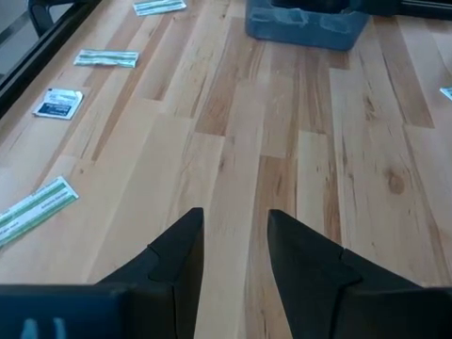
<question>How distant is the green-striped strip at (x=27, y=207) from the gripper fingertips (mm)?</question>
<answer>279 mm</answer>
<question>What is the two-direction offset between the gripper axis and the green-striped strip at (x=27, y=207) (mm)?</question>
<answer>198 mm left / 82 mm down</answer>
